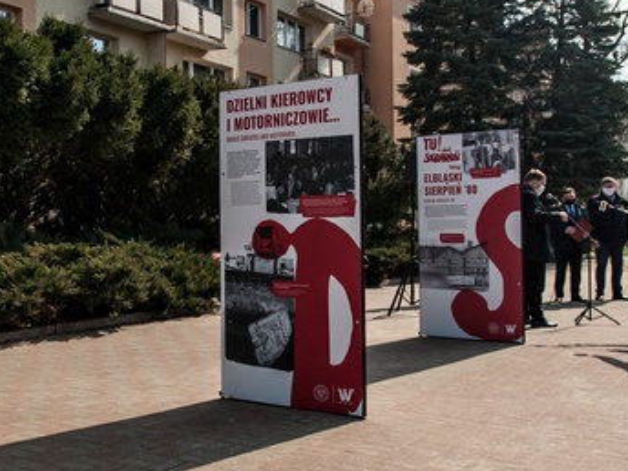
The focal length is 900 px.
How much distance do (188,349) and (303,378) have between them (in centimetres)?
361

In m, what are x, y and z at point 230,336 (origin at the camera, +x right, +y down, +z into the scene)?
(-0.71, 0.86, 7.51)

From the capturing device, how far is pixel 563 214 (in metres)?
13.9

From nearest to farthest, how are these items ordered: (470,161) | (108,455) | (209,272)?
(108,455), (470,161), (209,272)

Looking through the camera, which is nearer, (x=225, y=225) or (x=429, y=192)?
(x=225, y=225)

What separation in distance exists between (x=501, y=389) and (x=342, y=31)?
3771 centimetres

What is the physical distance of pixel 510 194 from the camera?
36.2 ft

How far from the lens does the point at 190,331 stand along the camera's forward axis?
12169 millimetres

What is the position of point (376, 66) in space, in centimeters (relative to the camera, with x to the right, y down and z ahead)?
(321, -888, 4885)

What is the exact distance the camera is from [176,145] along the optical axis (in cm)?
1575

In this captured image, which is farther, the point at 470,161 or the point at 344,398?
the point at 470,161

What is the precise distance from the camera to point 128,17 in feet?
91.0

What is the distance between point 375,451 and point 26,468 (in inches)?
87.3

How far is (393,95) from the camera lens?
4930 cm

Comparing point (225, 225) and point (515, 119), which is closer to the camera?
point (225, 225)

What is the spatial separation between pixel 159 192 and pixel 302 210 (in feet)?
30.6

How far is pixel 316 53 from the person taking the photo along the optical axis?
4121 cm

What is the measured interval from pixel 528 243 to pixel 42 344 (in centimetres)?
642

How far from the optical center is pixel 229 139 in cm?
744

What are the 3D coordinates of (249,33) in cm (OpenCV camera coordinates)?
(-273, -823, 3729)

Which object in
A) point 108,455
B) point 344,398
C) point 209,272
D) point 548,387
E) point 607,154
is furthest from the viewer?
point 607,154

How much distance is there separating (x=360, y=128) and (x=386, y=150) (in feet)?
53.9

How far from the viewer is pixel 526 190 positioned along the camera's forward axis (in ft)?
40.6
